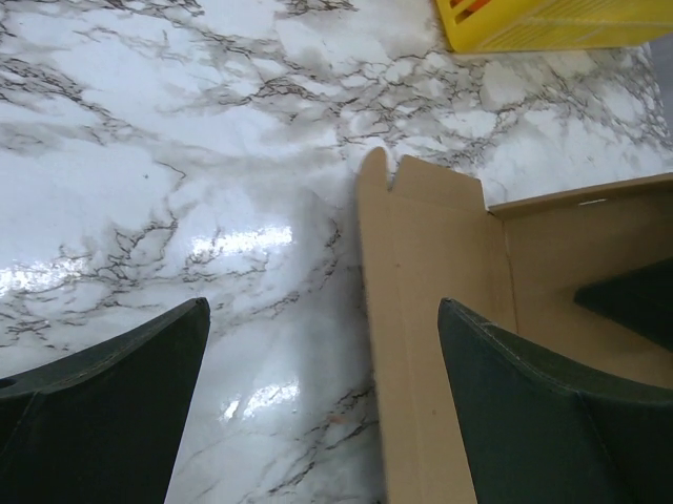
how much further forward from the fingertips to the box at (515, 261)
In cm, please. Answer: About 13.0 cm along the axis.
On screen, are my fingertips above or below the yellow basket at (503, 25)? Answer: In the picture, the fingertips are below the yellow basket at (503, 25).
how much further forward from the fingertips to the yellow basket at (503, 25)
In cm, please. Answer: About 25.4 cm along the axis.
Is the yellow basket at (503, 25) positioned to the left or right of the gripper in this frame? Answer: Pretty sure it's right.
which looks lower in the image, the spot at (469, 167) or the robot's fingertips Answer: The robot's fingertips are lower in the image.
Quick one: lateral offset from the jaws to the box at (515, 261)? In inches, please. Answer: Probably 5.9 in to the right.
